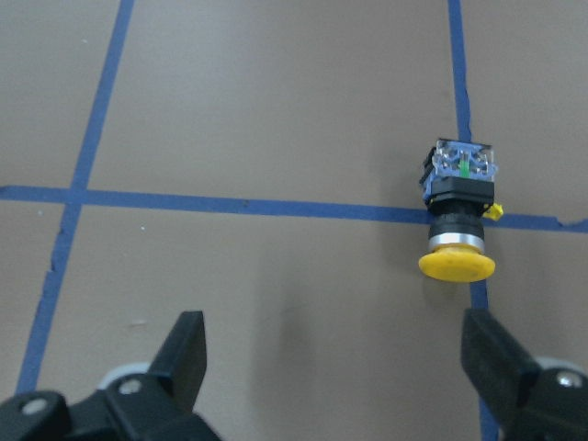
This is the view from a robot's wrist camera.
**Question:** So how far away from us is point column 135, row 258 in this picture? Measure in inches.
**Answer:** 9.6

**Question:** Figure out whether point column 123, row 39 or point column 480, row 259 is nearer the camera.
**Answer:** point column 480, row 259

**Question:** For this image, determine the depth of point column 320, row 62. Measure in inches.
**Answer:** 11.7

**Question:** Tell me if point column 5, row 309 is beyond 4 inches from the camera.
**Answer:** Yes.

